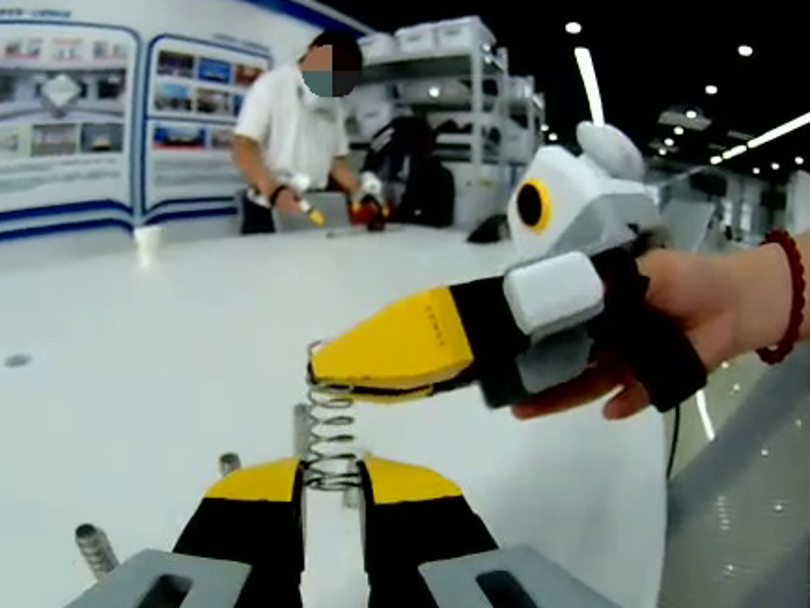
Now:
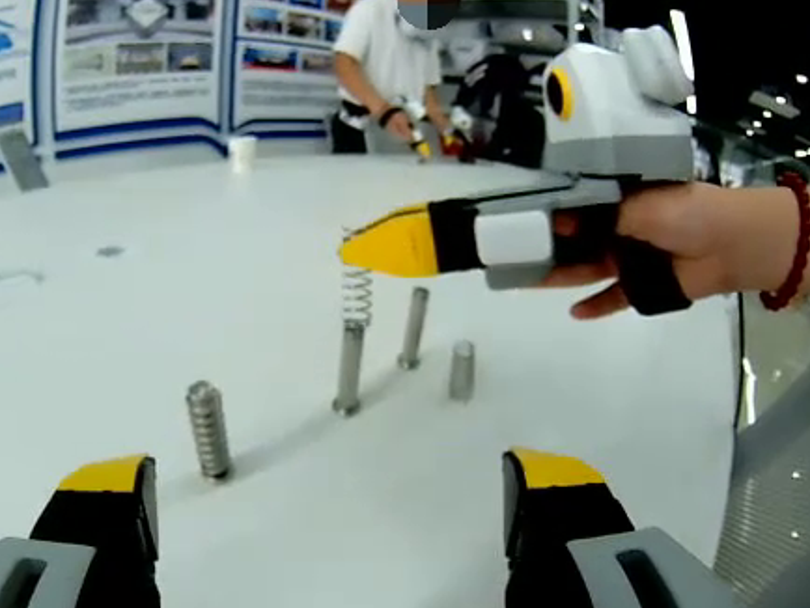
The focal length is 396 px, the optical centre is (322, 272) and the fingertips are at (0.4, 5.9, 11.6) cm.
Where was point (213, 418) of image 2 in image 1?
[103, 554]
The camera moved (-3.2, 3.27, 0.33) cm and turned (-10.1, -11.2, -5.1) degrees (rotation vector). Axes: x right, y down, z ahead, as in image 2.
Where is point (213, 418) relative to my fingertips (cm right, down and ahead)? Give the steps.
In image 1: (103, 554)
Lens distortion: too large to triangulate
Estimated depth ≈ 15.9 cm
Right of the camera ≈ -4.7 cm
Down from the camera ≈ 6.4 cm
From the fingertips = (right, down, depth) − fingertips = (-4.7, 6.4, 15.9) − (0.4, 5.9, 11.6) = (-5.1, 0.5, 4.3) cm
Between the fingers? no
